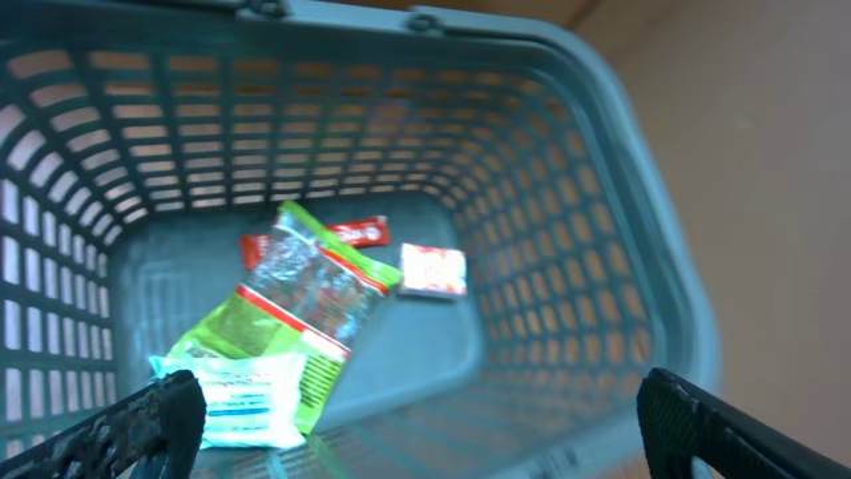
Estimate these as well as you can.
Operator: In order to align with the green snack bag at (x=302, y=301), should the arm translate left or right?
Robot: Pretty sure it's left.
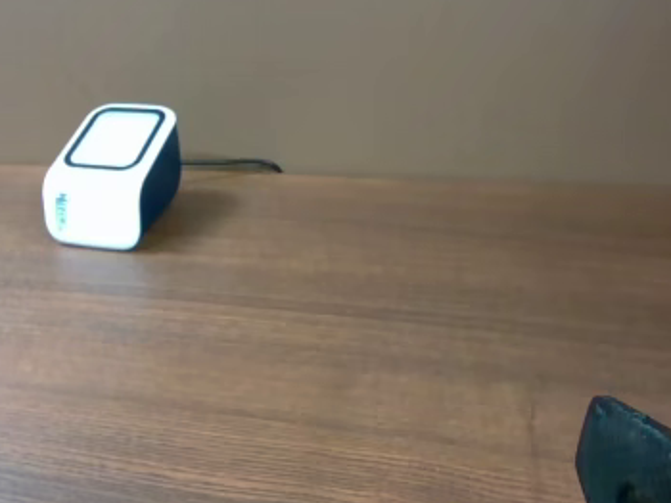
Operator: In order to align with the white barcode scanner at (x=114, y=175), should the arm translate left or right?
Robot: Pretty sure it's left.
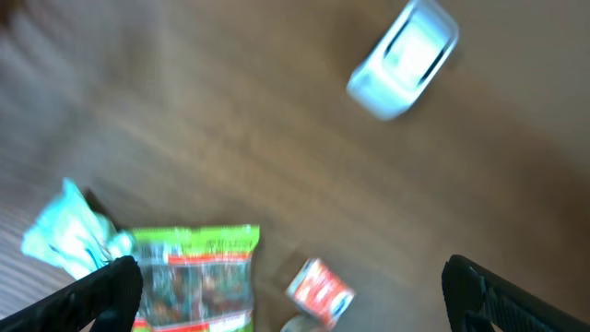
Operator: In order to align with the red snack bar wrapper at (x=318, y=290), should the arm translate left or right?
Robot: Pretty sure it's right.
